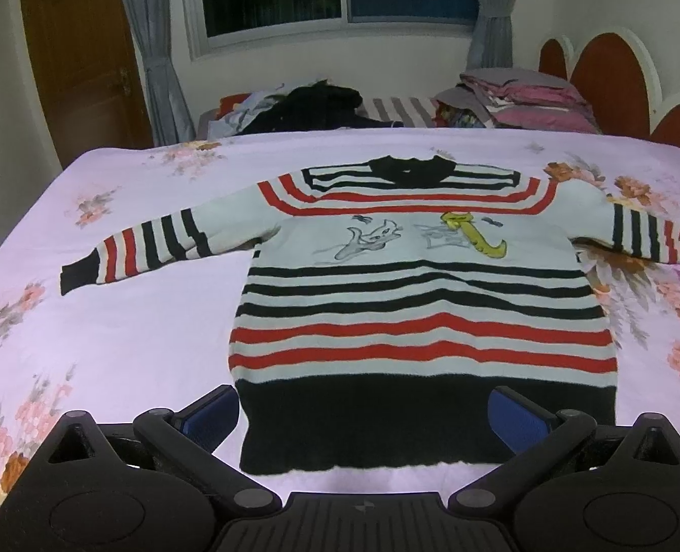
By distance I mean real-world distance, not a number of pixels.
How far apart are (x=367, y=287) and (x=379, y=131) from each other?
0.51 meters

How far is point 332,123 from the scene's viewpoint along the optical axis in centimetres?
139.4

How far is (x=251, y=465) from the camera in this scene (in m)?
0.29

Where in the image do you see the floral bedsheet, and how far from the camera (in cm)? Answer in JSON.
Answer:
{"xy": [112, 313], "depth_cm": 43.4}

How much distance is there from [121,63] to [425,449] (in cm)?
243.7

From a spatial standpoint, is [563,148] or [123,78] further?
[123,78]

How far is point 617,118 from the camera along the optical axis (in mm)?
1183

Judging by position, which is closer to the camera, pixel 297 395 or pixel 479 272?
pixel 297 395

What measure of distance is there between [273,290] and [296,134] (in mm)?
512

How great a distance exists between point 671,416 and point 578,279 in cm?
21.4

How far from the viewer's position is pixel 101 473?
0.06m

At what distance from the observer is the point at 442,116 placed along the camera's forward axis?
1628 mm

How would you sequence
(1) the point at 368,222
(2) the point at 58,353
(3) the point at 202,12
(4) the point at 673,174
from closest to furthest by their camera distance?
1. (2) the point at 58,353
2. (1) the point at 368,222
3. (4) the point at 673,174
4. (3) the point at 202,12

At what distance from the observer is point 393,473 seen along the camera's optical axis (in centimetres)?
27.3

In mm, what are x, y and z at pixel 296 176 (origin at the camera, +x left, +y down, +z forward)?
(78, -176, 652)

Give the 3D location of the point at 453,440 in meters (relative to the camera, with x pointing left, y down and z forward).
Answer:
(-0.095, 0.139, 0.287)

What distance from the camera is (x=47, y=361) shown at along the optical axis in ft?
1.22

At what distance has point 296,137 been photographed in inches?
31.90
